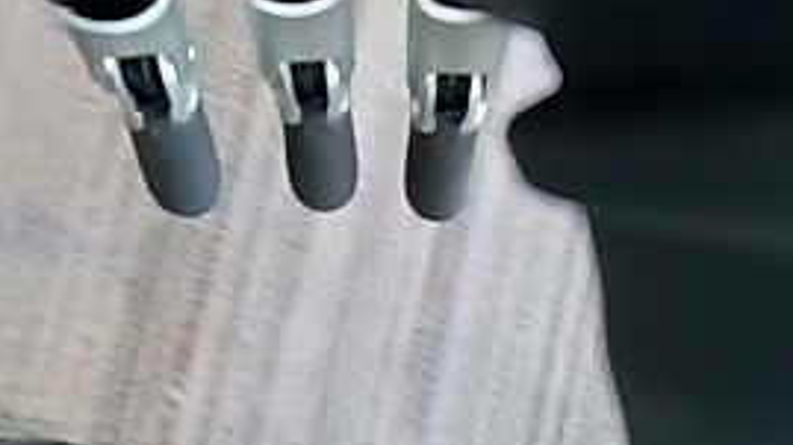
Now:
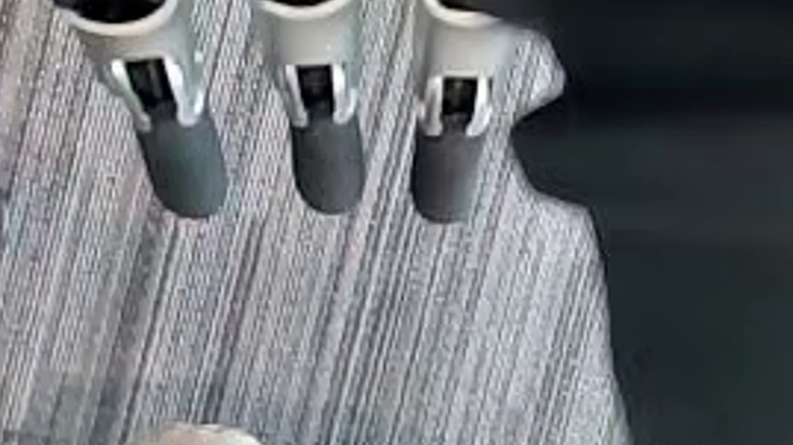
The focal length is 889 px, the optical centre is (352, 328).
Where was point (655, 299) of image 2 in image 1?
on the gripper
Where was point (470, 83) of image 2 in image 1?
on the gripper
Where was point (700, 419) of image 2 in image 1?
on the gripper
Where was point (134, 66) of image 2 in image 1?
on the gripper
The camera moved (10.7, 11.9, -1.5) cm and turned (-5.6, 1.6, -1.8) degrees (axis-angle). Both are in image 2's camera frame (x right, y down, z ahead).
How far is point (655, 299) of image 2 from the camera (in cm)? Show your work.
In image 1: it moves with the camera, so can't triangulate
Depth ≈ 6.3 cm
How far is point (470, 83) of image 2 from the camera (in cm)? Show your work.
In image 1: it moves with the camera, so can't triangulate
Depth ≈ 14.7 cm
